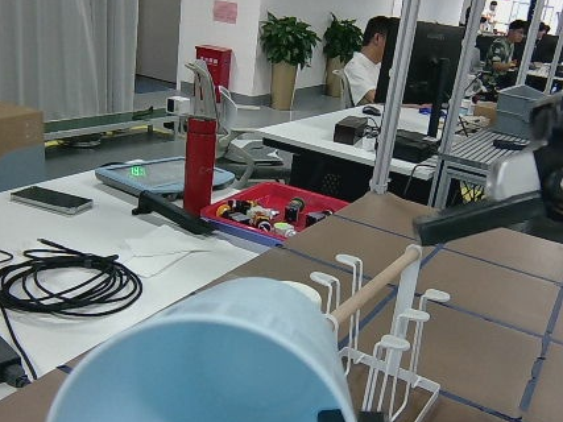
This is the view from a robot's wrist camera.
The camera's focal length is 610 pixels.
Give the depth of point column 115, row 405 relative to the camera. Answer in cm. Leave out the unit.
17.5
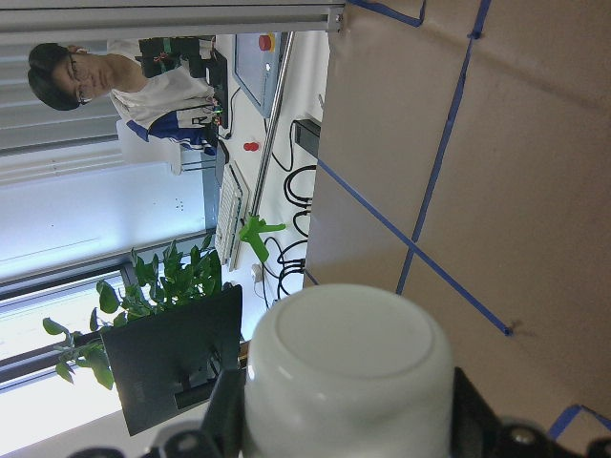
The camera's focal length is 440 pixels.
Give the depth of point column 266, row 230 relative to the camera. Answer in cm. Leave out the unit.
105.1
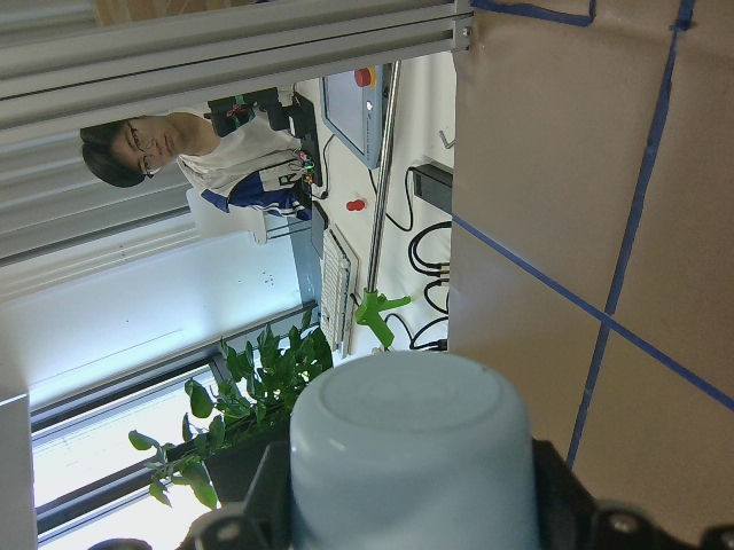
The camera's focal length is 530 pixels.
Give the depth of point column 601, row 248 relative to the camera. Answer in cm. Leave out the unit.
47.3
